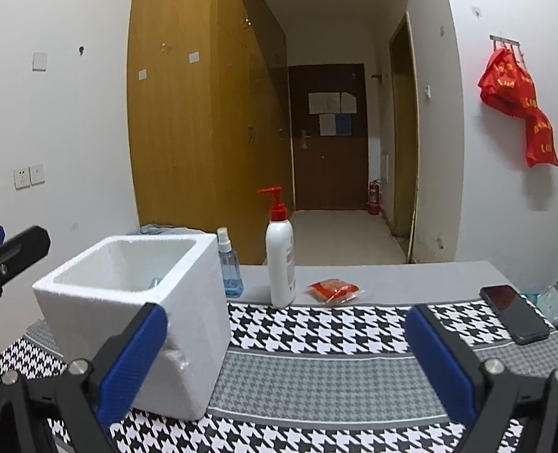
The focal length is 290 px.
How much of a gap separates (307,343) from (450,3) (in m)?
1.589

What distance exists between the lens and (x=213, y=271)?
0.344 m

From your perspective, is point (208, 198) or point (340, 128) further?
point (340, 128)

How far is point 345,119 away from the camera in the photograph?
363.8 centimetres

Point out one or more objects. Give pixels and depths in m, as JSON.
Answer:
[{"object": "red packet", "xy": [334, 291], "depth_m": 0.479}, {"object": "small blue spray bottle", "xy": [230, 265], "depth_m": 0.517}, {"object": "houndstooth tablecloth", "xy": [331, 443], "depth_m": 0.222}, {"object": "black phone", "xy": [512, 312], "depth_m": 0.345}]

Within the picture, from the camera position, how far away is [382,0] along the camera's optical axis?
2.210 meters

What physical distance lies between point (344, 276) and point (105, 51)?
1.715 metres

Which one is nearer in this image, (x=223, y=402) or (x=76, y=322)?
(x=76, y=322)

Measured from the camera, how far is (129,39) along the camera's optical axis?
1.365m

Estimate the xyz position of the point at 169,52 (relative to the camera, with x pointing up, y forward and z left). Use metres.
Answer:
(1.006, 1.355, 0.644)

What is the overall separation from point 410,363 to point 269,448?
0.208m

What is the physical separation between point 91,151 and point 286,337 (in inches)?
56.91

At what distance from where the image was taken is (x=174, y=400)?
0.242 metres

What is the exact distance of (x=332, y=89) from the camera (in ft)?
11.640

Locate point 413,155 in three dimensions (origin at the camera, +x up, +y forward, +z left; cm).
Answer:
(69.5, 253.3, -131.6)

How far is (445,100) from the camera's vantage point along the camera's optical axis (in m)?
1.274

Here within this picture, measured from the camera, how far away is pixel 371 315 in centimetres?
43.3

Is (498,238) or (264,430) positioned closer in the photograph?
(264,430)
